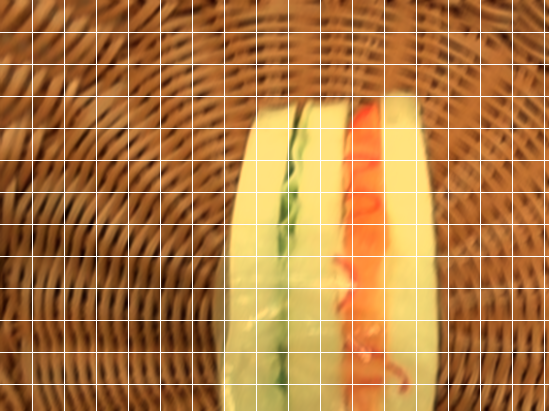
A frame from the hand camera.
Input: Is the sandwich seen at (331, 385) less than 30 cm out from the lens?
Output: yes
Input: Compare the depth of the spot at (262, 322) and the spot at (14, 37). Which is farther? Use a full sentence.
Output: Between the spot at (262, 322) and the spot at (14, 37), the object deeper in the scene is the spot at (14, 37).
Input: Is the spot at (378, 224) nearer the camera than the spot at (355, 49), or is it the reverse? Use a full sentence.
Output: Measured from the camera, the closer of the spot at (378, 224) and the spot at (355, 49) is the spot at (378, 224).
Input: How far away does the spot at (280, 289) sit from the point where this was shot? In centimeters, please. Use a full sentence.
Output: From the viewpoint of this photo, the spot at (280, 289) is 15.5 cm away.
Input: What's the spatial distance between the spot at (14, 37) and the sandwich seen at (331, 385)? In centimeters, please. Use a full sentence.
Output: The estimated distance from the sandwich seen at (331, 385) to the spot at (14, 37) is 14.2 cm.
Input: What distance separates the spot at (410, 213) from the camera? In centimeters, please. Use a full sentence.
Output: From the viewpoint of this photo, the spot at (410, 213) is 15.9 cm away.
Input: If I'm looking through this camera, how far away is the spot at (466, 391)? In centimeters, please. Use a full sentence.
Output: The spot at (466, 391) is at a depth of 21.7 cm.
